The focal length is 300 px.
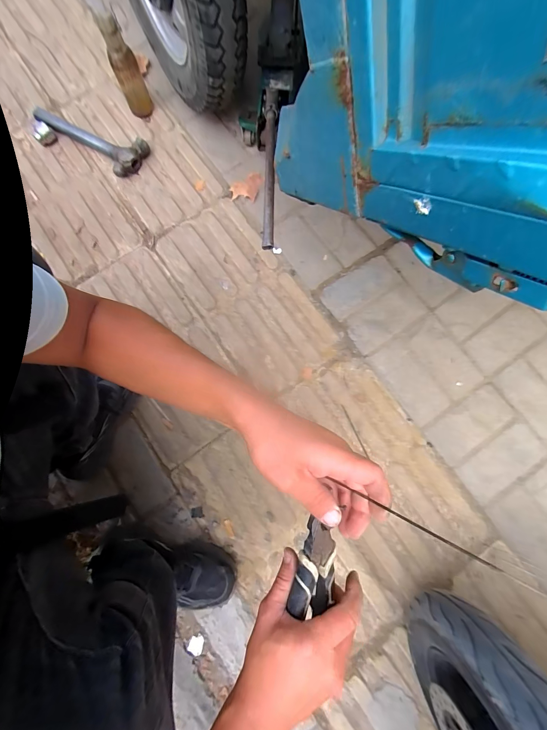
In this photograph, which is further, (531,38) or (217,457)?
(217,457)

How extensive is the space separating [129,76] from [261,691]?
43.51 inches

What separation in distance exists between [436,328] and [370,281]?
0.604 ft

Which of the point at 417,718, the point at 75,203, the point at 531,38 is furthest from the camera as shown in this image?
the point at 75,203

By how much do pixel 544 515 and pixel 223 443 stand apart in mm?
677

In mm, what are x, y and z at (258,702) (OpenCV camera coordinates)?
(-12, 273, 239)

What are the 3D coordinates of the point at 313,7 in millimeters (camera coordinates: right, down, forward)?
(35, -306, 254)

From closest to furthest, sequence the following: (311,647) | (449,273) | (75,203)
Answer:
(311,647), (449,273), (75,203)

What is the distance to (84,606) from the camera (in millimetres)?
302

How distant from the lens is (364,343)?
0.677 metres

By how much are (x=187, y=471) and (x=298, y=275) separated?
1.680 feet

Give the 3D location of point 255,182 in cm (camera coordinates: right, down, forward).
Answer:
(-4.6, -45.9, 74.3)

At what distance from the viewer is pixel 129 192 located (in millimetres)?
766

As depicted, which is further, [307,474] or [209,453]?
[209,453]

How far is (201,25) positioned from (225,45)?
0.046 metres

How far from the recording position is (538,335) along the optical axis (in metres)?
0.674

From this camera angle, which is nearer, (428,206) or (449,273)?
(428,206)

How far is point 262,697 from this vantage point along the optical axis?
0.240 metres

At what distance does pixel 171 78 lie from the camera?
719 millimetres

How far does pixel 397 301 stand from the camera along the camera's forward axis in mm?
690

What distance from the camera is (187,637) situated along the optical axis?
57.2 centimetres

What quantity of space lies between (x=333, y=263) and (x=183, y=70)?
0.523 meters

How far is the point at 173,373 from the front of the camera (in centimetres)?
29.5
